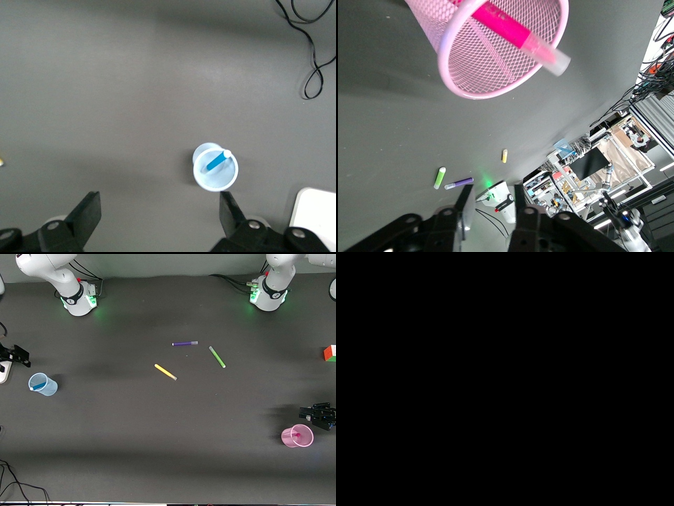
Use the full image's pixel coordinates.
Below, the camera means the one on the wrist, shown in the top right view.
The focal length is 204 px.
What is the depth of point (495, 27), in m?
0.136
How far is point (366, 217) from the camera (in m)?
0.512
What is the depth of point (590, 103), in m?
0.803
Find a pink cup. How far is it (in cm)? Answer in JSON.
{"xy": [490, 58], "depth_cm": 17.5}
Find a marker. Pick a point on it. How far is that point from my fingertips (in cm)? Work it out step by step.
Where the fingertips would meet: at (494, 205), depth ≈ 16.4 cm
Marker: at (506, 27), depth ≈ 13.4 cm
Forward = object depth - fingertip depth = 13.4 - 16.4 = -3.0 cm
Right of the fingertips ≈ 0.9 cm
Down from the fingertips ≈ -12.9 cm
Total distance = sqrt(forward^2 + right^2 + down^2) = sqrt((-3.0)^2 + 0.9^2 + (-12.9)^2) = 13.3 cm
